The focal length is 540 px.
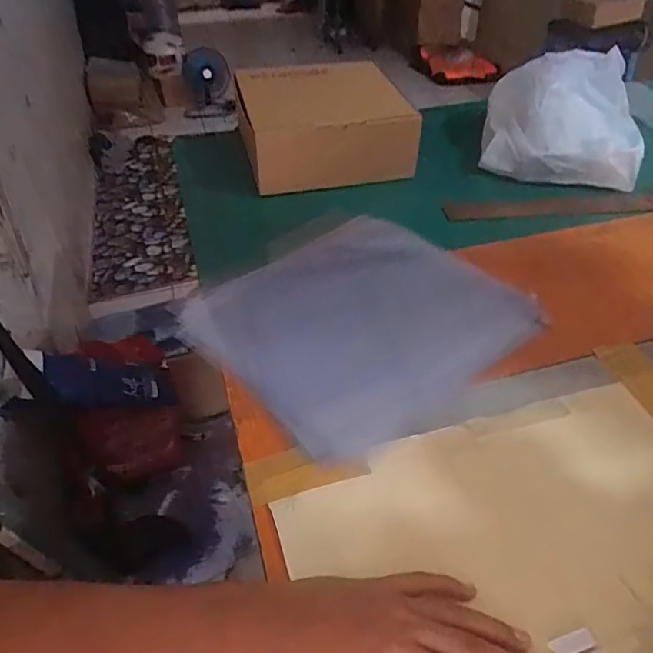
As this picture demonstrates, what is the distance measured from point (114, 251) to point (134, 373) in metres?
1.289

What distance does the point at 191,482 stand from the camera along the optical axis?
1352 mm

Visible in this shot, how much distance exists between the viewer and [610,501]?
0.437m

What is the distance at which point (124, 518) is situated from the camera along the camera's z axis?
126.2 centimetres

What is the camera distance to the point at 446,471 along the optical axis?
0.447 metres

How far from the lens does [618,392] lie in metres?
0.523

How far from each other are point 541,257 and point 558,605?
0.446 m

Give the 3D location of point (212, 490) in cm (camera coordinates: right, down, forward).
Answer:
(-28.2, 40.6, 134.4)

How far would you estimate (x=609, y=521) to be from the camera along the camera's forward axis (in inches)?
16.74

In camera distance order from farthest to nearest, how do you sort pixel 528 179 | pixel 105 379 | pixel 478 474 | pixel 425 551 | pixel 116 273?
pixel 116 273 > pixel 105 379 > pixel 528 179 > pixel 478 474 > pixel 425 551

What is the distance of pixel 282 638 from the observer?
319 mm

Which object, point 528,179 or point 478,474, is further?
point 528,179

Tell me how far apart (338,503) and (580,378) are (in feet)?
0.918

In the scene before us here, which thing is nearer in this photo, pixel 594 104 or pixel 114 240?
pixel 594 104

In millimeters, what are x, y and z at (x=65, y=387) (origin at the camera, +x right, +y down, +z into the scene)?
(-524, 122, 1093)

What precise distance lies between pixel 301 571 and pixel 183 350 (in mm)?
1109

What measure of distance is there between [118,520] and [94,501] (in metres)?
0.072

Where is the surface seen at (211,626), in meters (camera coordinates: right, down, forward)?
(-0.071, 0.185, 0.335)

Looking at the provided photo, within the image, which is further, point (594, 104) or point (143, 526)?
point (143, 526)

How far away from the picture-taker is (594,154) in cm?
81.0

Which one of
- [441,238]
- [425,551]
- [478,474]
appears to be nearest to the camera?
[425,551]

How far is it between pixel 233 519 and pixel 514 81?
1.108m

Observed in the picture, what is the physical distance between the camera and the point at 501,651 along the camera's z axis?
0.340 meters
